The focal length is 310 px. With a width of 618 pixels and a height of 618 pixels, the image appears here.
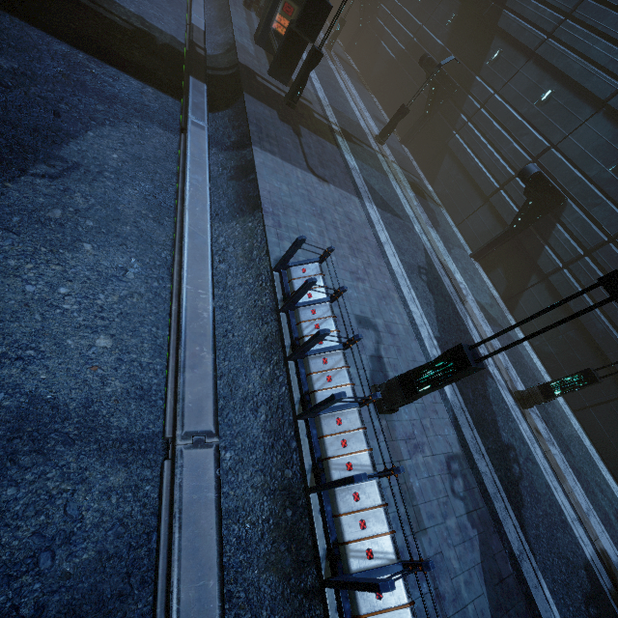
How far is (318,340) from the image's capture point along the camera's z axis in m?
5.83

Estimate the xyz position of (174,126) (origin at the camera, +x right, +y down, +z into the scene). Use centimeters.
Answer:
(-459, -620, 1053)

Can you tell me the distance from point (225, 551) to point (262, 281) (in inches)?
211

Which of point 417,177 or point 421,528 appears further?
point 417,177

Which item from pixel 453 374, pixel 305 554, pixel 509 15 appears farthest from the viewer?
pixel 509 15

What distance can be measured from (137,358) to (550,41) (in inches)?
1005

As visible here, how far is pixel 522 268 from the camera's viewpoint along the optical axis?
16.5 metres

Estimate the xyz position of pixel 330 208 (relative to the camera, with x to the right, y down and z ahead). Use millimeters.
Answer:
(800, -3715, 11375)

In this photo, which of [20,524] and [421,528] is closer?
[20,524]

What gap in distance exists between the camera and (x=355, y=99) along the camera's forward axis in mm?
23672

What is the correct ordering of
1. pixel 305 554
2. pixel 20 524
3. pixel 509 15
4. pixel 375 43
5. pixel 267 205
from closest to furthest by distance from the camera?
pixel 20 524 < pixel 305 554 < pixel 267 205 < pixel 509 15 < pixel 375 43

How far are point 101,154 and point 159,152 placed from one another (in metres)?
1.77

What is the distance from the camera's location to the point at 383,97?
93.1 feet

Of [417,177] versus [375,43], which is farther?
[375,43]

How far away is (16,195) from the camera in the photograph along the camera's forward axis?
625 cm

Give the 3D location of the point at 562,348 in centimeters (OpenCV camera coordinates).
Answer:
(1198, 185, 1460)

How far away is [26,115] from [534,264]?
812 inches

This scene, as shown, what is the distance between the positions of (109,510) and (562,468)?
1336 cm

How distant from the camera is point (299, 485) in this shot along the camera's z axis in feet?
17.5

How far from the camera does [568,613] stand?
23.1ft

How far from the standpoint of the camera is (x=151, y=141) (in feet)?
31.0

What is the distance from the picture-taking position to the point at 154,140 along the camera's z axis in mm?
9578

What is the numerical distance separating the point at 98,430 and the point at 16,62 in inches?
394
